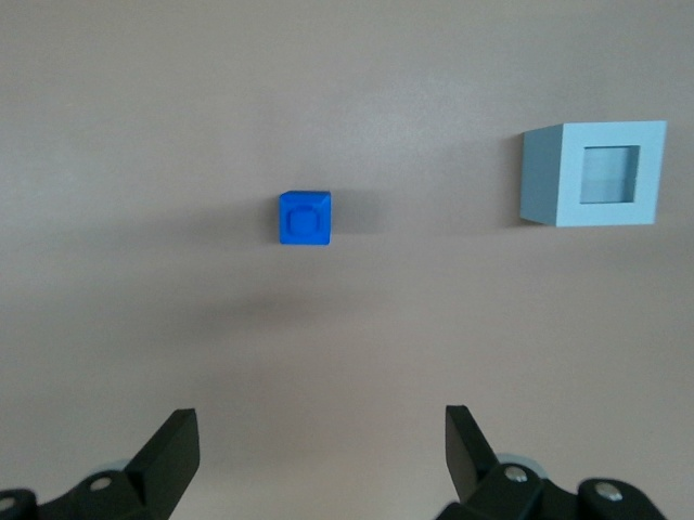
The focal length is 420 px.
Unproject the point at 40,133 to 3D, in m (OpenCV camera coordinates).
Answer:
(-0.316, -0.129, 0.420)

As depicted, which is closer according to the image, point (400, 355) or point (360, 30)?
point (360, 30)

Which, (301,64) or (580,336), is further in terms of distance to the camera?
(580,336)

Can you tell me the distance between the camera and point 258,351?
47.3 centimetres

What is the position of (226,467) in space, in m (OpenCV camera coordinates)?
(-0.152, 0.250, 0.500)

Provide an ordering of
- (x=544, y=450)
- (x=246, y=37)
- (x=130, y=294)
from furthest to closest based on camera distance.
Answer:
(x=544, y=450) → (x=130, y=294) → (x=246, y=37)

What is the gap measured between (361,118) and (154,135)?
0.213 m

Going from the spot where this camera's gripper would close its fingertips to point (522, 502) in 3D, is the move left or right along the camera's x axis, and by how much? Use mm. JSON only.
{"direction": "right", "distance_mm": 45}

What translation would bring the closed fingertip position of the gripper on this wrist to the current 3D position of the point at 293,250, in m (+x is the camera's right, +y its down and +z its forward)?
(-0.053, -0.064, 0.298)

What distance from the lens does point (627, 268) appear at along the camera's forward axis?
1.531 feet

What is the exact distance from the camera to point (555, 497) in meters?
0.093

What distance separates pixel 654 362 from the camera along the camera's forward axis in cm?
49.1

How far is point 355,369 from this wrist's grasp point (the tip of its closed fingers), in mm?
334

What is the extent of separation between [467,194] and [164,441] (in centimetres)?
39.2

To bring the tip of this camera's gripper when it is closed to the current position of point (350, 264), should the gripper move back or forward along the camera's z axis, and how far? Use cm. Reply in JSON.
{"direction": "forward", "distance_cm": 30.2}

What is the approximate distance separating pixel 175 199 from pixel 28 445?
1.133ft

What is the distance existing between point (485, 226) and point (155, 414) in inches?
17.05

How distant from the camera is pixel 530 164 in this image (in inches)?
16.55

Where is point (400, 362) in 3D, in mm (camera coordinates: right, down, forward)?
(56, 117, 481)

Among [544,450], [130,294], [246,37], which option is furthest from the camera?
[544,450]

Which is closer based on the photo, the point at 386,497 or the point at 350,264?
the point at 350,264

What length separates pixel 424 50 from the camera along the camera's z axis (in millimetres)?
417

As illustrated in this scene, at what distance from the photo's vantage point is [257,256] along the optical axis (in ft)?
1.484

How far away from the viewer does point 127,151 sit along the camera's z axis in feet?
1.399

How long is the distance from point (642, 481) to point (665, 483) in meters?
0.030

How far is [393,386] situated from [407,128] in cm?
28.9

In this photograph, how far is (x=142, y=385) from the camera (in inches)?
18.77
